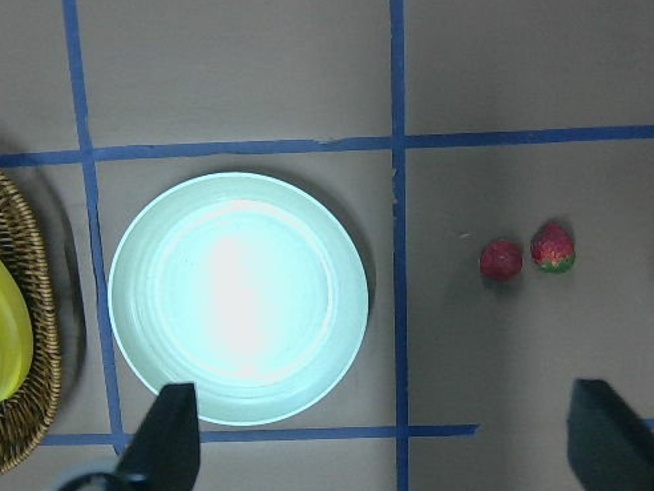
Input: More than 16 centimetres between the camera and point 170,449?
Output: no
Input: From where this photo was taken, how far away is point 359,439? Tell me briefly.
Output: Point 359,439 lies at roughly 51.6 centimetres from the camera.
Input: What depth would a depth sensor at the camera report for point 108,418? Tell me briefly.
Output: The estimated depth of point 108,418 from the camera is 52.1 centimetres.
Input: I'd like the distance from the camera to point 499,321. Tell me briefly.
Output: The distance from the camera to point 499,321 is 49.3 centimetres.
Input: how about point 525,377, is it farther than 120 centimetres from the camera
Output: no
